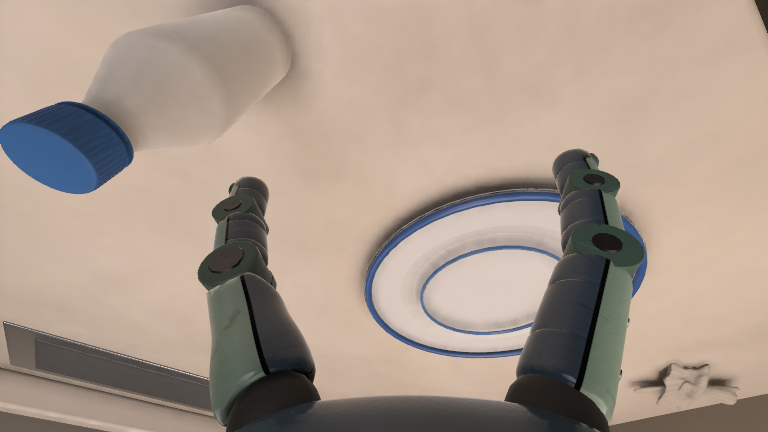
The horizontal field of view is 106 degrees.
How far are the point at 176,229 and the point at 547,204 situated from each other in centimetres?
53.0

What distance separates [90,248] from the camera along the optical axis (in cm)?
48.2

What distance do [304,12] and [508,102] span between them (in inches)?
8.50

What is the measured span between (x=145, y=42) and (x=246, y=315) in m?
0.17

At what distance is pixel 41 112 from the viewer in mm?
110

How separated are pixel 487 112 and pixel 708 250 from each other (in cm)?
42.0

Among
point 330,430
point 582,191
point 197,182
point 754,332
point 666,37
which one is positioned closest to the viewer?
point 330,430

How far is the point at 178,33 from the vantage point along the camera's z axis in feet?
0.52

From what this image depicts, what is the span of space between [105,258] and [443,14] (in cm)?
63.2

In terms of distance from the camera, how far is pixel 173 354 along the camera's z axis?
734 millimetres

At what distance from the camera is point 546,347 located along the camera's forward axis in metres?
0.04

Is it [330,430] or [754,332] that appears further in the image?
[754,332]

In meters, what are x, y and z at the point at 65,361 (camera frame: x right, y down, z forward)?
(-0.837, 0.382, 0.766)

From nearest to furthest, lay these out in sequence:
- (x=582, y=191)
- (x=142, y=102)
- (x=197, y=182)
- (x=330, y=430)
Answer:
(x=330, y=430)
(x=582, y=191)
(x=142, y=102)
(x=197, y=182)

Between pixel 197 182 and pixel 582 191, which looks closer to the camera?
pixel 582 191

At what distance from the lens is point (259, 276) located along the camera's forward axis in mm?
64

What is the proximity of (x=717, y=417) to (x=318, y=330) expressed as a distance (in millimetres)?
2138

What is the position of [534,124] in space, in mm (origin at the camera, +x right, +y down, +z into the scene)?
(165, -100, 319)

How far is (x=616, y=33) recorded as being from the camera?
26.3 centimetres

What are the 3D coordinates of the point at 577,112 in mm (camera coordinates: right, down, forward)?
(205, -110, 309)

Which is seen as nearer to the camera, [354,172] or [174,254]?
[354,172]

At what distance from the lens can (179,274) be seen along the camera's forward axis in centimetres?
51.9

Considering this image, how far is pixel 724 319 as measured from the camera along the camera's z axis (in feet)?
1.78
